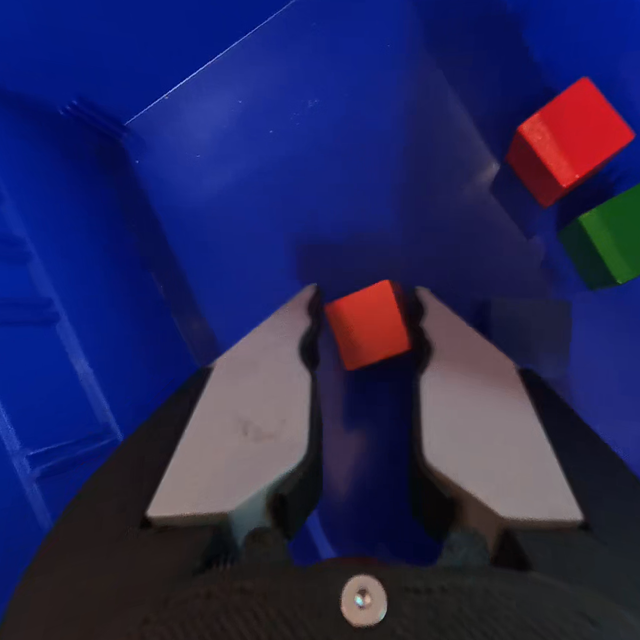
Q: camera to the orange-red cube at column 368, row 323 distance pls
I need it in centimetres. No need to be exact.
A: About 14 centimetres.
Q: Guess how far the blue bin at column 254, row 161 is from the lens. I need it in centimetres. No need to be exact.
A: About 18 centimetres.
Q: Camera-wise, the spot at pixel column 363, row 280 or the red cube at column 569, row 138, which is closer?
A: The red cube at column 569, row 138.
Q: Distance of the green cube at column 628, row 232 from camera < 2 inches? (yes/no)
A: No.
